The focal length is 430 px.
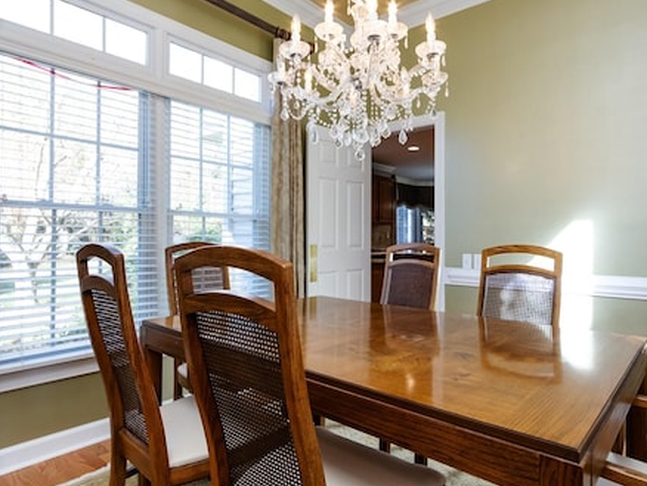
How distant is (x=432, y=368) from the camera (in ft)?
3.99

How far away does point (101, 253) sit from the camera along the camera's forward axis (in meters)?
1.32

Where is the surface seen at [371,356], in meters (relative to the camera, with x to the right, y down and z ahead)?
(0.15, 0.35, 1.33)

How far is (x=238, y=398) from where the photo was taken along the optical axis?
1.00 metres

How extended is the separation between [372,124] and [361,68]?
34cm

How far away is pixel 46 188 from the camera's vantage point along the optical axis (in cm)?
232

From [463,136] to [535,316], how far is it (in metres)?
1.75

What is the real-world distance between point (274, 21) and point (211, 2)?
67cm

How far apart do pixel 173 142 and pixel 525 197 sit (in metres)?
2.43

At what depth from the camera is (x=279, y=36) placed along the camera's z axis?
323 cm

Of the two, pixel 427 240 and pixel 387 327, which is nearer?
pixel 387 327

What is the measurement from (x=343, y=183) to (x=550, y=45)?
1.85 metres

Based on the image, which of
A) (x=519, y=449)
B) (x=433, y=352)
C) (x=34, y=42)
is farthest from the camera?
(x=34, y=42)

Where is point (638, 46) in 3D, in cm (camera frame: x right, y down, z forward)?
(196, -122, 253)

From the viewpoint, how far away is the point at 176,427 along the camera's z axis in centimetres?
152

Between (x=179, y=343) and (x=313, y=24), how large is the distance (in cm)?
307

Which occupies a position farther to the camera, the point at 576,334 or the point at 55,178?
the point at 55,178

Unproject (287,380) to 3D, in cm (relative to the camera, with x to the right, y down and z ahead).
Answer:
(-7, 26, 85)

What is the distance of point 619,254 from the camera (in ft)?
8.59

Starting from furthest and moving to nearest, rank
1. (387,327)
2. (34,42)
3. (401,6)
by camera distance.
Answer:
(401,6) → (34,42) → (387,327)

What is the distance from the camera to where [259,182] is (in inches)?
131

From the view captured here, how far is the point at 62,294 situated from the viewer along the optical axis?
2.37 m

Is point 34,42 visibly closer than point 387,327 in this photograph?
No
